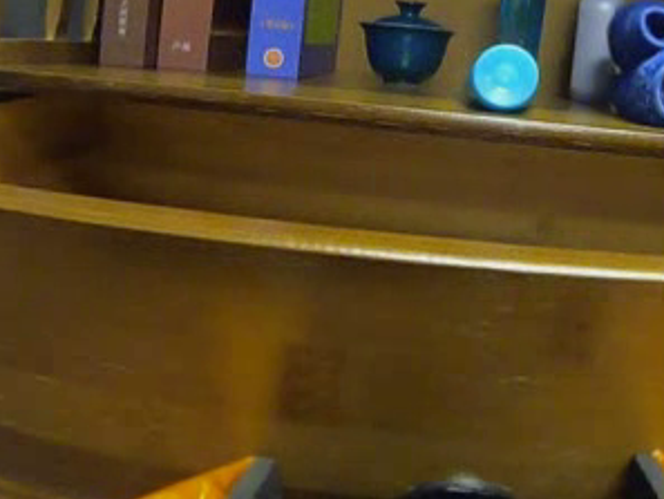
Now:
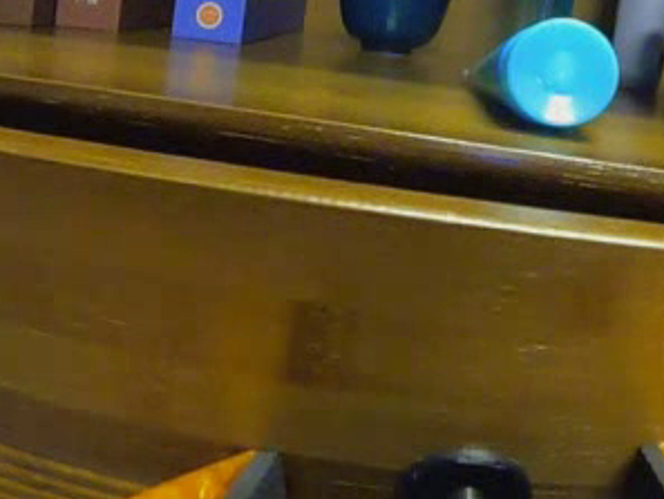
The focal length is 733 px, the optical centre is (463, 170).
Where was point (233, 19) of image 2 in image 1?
[290, 61]
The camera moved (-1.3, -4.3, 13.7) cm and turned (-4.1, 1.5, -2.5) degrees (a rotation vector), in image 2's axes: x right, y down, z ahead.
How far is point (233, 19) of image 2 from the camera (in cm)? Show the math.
In image 1: (290, 61)
Lens distortion: too large to triangulate
Depth by eye ≈ 34.6 cm
